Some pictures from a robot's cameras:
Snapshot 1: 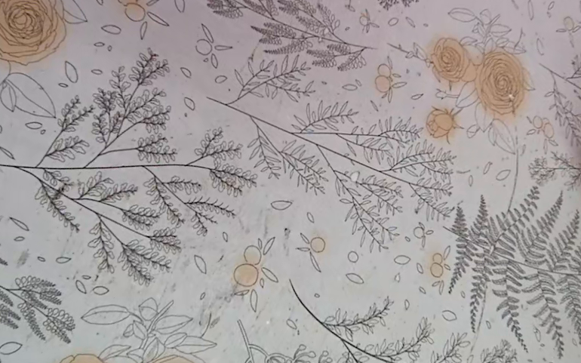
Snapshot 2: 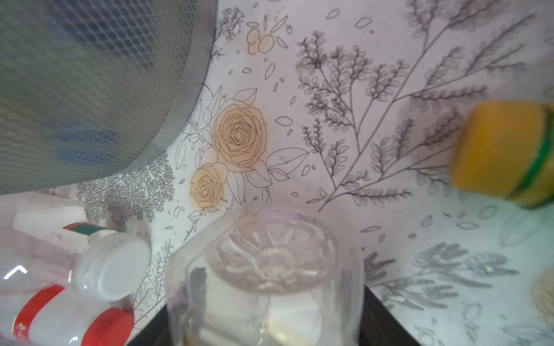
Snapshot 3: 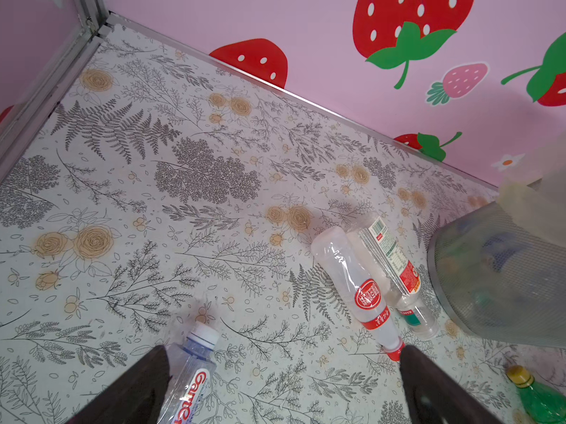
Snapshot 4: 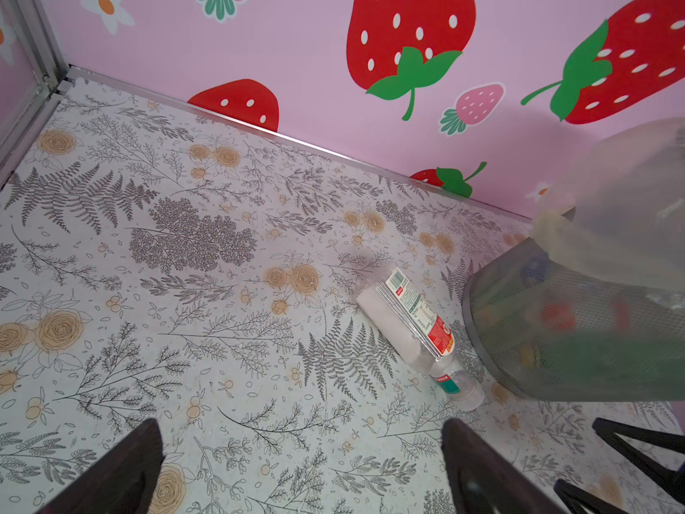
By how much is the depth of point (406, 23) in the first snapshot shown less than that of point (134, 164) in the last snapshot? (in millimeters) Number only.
61
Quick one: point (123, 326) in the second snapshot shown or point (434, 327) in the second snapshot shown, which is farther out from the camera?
point (123, 326) in the second snapshot shown
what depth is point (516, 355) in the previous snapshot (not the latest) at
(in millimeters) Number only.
443
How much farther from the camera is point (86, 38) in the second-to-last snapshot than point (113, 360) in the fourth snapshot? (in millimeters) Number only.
151
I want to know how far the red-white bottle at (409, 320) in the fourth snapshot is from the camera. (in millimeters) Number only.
367
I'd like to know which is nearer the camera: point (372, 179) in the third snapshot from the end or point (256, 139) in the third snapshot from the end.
point (372, 179) in the third snapshot from the end
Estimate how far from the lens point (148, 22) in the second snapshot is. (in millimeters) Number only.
87
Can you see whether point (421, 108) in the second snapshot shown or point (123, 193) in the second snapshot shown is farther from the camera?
point (123, 193) in the second snapshot shown
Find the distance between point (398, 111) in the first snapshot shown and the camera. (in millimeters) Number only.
301
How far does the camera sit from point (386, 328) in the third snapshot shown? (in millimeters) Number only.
331
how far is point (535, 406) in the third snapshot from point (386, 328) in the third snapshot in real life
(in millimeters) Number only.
331
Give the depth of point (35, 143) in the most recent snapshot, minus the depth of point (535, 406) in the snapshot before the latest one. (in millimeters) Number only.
-63
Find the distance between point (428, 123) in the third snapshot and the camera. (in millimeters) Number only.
532
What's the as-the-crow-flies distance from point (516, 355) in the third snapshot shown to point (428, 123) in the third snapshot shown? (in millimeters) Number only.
472
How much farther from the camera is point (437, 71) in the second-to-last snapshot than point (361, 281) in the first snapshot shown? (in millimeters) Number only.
154
